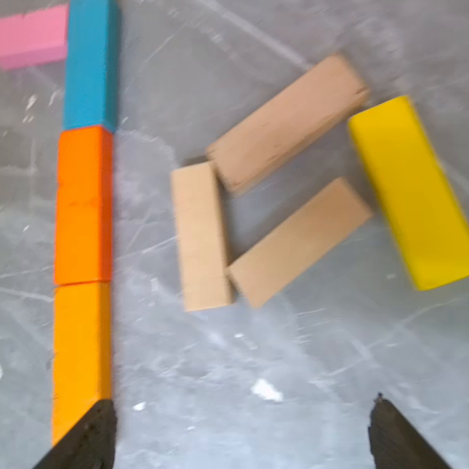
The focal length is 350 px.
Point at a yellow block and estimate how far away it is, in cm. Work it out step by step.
Position in the image: (417, 192)
Opposite edges: (376, 106), (454, 282)
Apparent span = sqrt((454 - 376)^2 + (282 - 106)^2) = 193 px
True span ≈ 9.1 cm
Distance = focal length * true span / apparent span = 350 * 9.1 / 193 = 16.5 cm
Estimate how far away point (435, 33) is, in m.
0.203
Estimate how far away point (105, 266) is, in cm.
20.6
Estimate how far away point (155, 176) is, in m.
0.219
